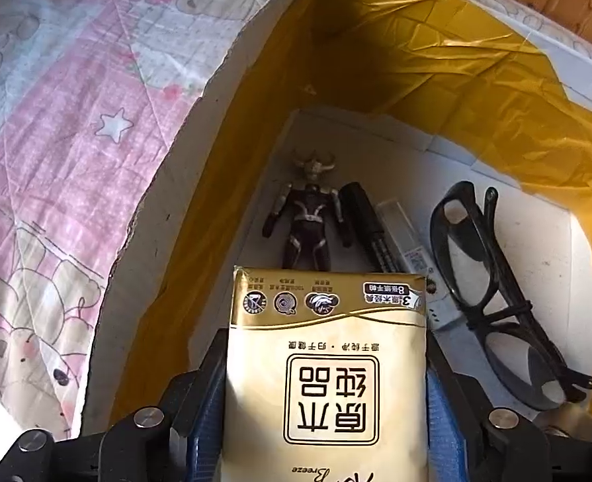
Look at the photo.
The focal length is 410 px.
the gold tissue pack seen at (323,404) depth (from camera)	3.7 inches
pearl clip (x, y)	Pearl clip not visible
